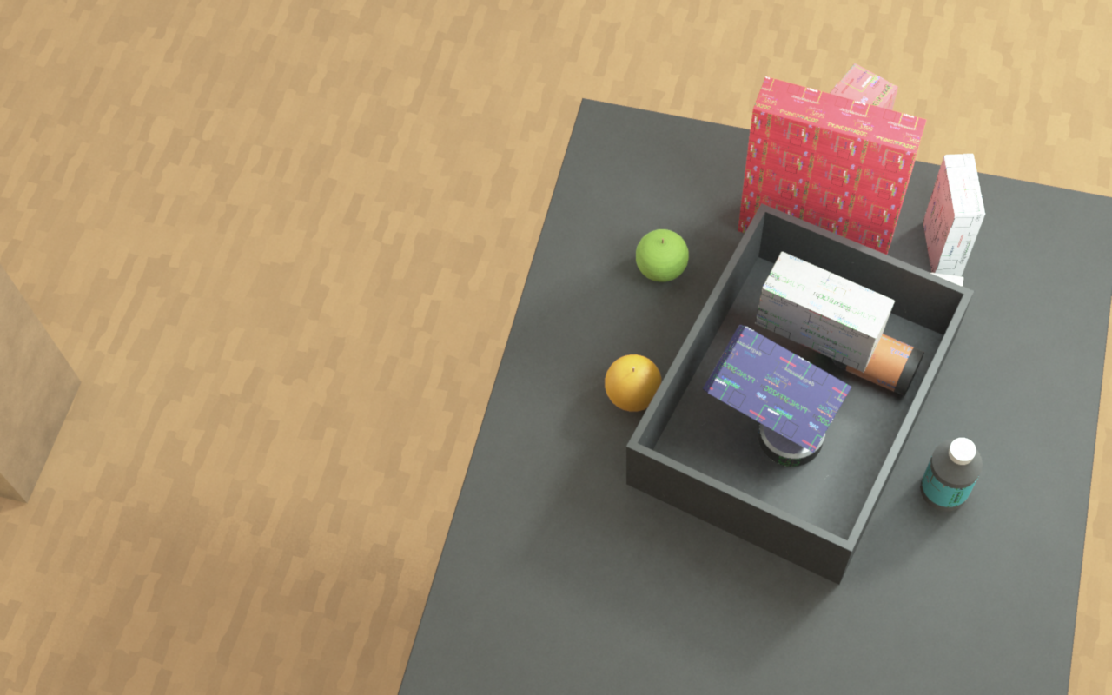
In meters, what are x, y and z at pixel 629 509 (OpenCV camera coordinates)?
(0.095, 0.210, 2.013)

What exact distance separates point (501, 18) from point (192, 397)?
1078mm

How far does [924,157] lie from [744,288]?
118.0 cm

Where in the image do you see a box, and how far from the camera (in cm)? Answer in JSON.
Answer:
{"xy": [953, 215], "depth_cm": 202.0}

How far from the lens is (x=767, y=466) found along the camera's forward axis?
2030 mm

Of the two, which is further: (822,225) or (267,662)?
(267,662)

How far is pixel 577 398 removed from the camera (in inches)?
82.31

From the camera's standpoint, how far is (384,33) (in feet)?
11.12

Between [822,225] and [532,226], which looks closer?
[822,225]

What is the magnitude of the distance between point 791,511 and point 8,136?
2061 millimetres

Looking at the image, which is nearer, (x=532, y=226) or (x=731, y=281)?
(x=731, y=281)

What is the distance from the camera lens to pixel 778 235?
2.11 metres

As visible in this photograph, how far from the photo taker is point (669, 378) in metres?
1.97

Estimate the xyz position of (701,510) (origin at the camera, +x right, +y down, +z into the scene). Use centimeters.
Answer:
(18.5, 20.7, 197.6)

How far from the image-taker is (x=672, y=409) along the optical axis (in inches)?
81.04

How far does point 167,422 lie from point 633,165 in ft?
3.87

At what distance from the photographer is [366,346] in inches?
119.17

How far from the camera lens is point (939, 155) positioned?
125.38 inches
